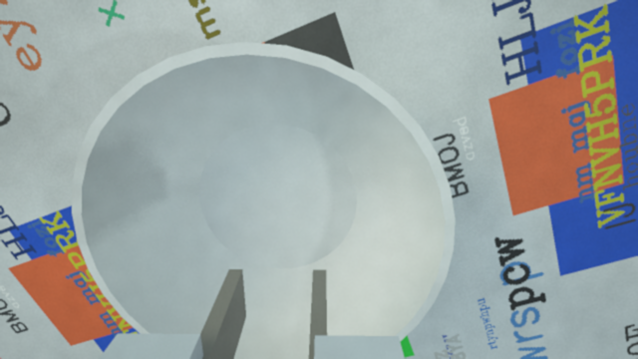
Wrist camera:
[request] What's the distance between the bowl near x=262, y=198 and the surface at x=292, y=105?
[reply] 1.6 inches.
[request] Where along the depth axis is the bowl near x=262, y=198, counting from the camera?
[reply] 5.6 inches.
[request] Order the surface at x=354, y=81 and the surface at x=67, y=182 by distance to the camera: which is closest?
[reply] The surface at x=354, y=81.
[request] Find the depth of the surface at x=292, y=105.
[reply] 4.8 inches.
